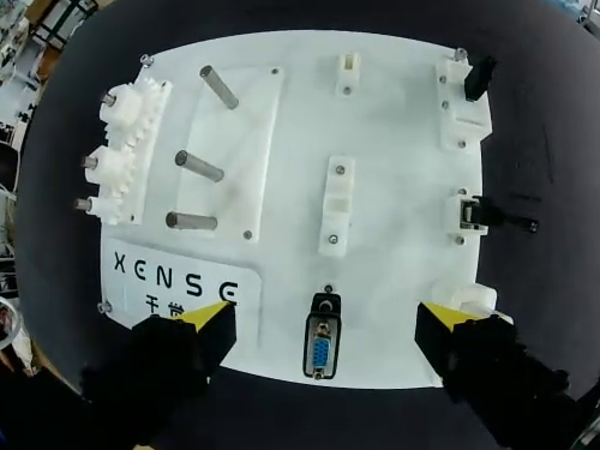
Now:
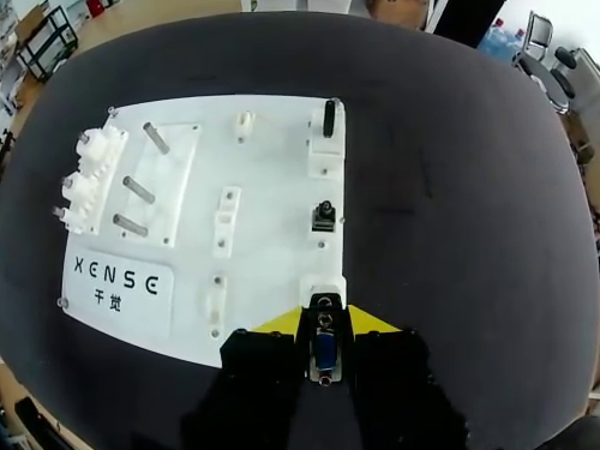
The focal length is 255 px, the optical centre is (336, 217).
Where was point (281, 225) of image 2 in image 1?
[413, 212]
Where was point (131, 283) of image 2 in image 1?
[197, 290]
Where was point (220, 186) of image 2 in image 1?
[323, 155]
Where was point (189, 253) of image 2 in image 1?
[283, 251]
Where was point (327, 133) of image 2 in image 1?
[471, 96]
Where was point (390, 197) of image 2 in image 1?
[521, 180]
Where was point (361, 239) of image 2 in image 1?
[495, 230]
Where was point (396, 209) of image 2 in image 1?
[526, 195]
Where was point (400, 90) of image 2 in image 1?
[514, 49]
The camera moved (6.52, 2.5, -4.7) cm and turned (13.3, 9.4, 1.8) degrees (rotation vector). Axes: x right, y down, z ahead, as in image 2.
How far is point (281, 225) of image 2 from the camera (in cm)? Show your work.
In image 1: (413, 212)
Lens distortion: small
With the camera's turn undone = (413, 212) rotated by (-13.3, -9.4, -1.8) degrees = (371, 269)
Parallax in x = 371 - 281 = 90 px
Pixels from centre = 371 - 336 = 35 px
Depth = (focal length * move right - pixels from centre * move ahead) / parallax = (255 * 6.52 - 35 * (-4.7)) / 90 = (1662.6 - (-164.5)) / 90 = 1827.1 / 90 = 20.3 cm
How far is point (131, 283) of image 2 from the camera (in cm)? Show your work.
In image 1: (197, 290)
Lens distortion: too large to triangulate
Depth ~ 16.0 cm
